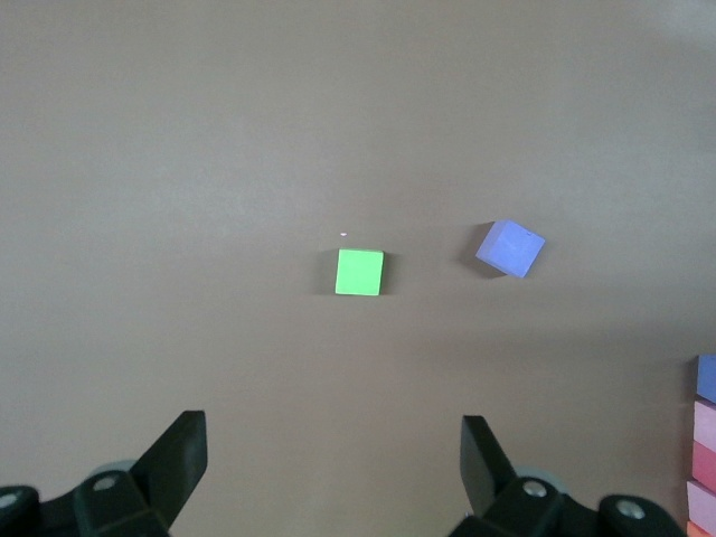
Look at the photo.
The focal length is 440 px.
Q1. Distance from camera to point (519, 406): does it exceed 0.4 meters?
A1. yes

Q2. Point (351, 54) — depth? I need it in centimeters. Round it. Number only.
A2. 62

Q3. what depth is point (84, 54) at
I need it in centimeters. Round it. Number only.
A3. 62

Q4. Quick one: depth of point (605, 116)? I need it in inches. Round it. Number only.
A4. 25

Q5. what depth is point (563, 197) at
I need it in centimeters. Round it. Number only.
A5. 63

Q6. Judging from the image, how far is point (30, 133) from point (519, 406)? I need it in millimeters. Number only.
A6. 838

